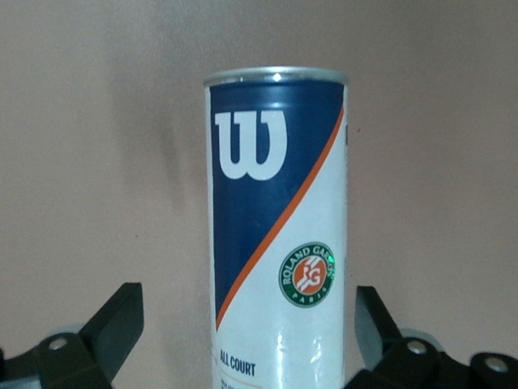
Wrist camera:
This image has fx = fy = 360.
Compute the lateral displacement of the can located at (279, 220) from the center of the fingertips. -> Just about 1.3 cm right.
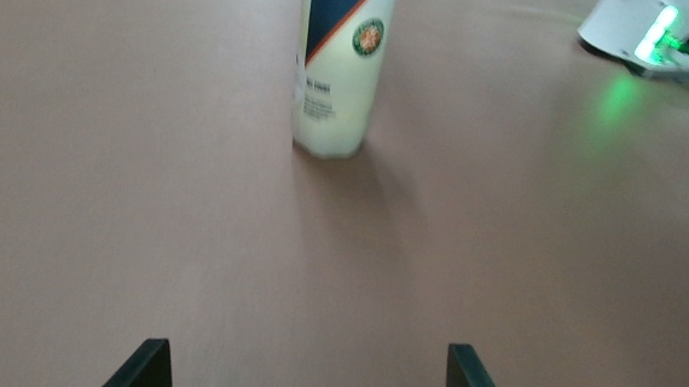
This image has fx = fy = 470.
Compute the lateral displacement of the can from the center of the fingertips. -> Just about 2.0 cm right.
